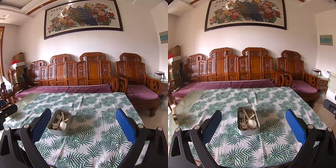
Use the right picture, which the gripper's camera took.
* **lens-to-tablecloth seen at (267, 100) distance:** 0.70 m
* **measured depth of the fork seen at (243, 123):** 0.44 m
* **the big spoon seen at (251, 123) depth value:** 0.43 m
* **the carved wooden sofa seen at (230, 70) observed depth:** 1.52 m
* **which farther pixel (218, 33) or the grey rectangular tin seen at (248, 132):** pixel (218, 33)
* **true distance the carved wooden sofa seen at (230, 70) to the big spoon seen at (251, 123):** 1.28 m
